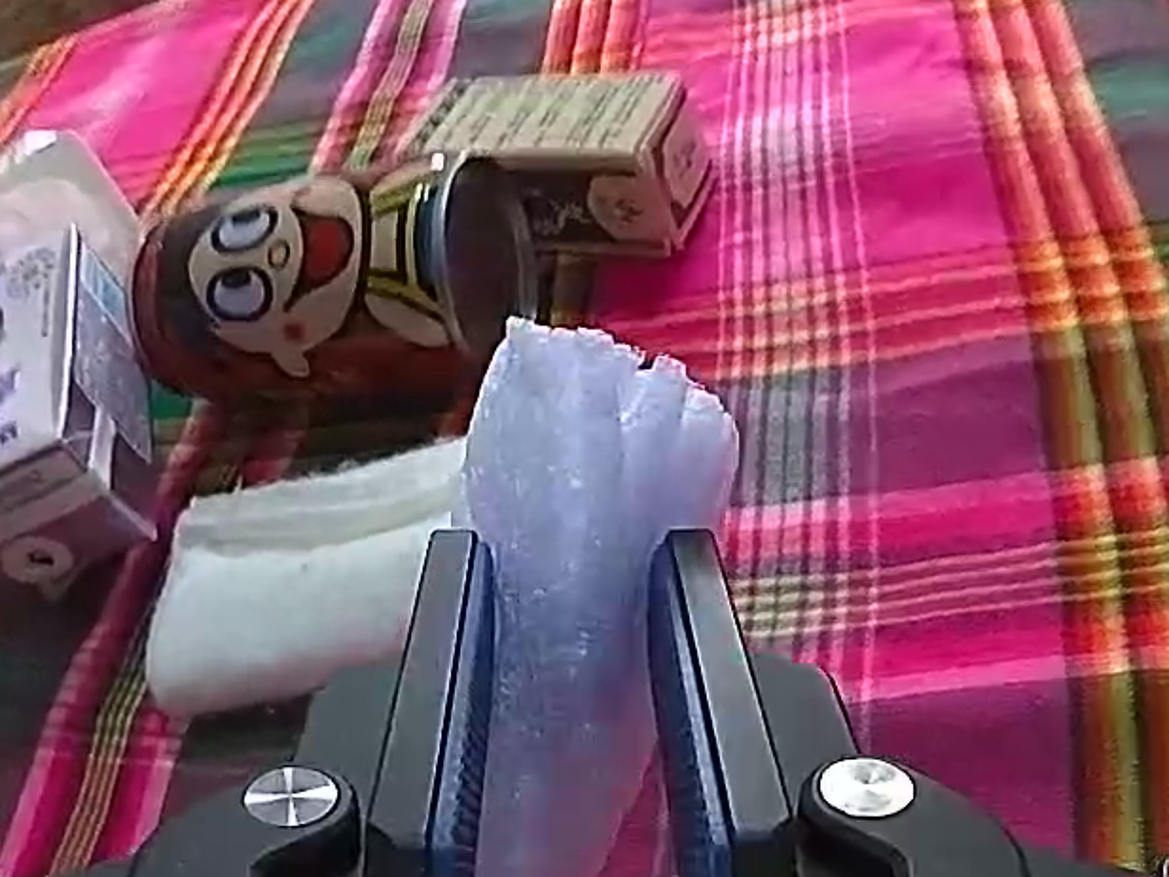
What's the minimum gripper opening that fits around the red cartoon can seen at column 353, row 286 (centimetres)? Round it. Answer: 5 cm
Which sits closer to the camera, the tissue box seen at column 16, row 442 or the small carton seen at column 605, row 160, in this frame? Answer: The tissue box
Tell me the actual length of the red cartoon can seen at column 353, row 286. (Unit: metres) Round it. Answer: 0.09 m
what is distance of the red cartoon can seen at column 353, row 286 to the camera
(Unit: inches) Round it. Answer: 9 in
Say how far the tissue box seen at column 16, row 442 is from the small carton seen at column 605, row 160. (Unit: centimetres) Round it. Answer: 14 cm
